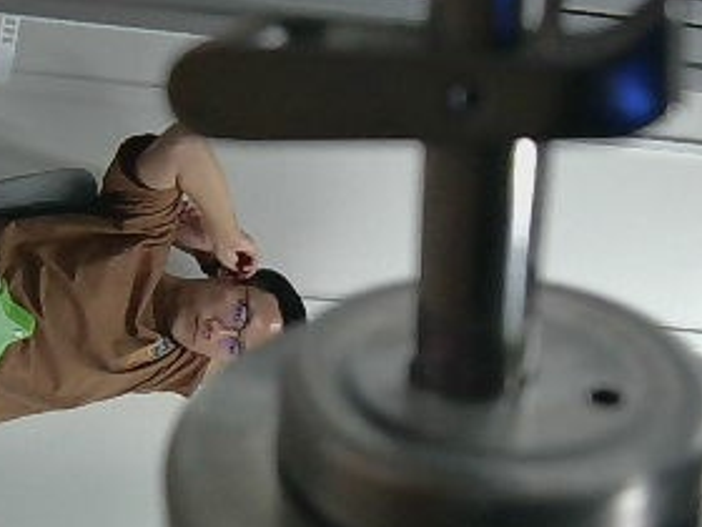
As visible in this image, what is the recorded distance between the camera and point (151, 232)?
2.125 m

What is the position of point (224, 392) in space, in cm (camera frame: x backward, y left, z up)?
(-19.2, 2.1, -2.2)

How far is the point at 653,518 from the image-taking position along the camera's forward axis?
160 mm

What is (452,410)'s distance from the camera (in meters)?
0.170

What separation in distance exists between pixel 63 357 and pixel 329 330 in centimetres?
194.3

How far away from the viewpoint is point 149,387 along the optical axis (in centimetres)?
232.0

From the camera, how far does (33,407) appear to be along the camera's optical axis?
2086 mm

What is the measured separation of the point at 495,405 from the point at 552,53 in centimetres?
5.1

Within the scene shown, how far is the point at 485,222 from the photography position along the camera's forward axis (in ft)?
0.546

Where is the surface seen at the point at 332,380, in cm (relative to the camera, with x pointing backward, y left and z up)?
(-17.6, 0.3, -1.8)

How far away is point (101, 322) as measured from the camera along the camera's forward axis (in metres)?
2.082

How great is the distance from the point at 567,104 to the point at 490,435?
0.157ft

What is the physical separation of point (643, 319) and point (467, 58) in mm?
61

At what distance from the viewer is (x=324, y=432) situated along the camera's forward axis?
6.57 inches

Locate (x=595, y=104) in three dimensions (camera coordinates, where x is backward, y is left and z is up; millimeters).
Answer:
(-164, -34, 22)

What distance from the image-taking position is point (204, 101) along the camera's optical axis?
0.195 meters
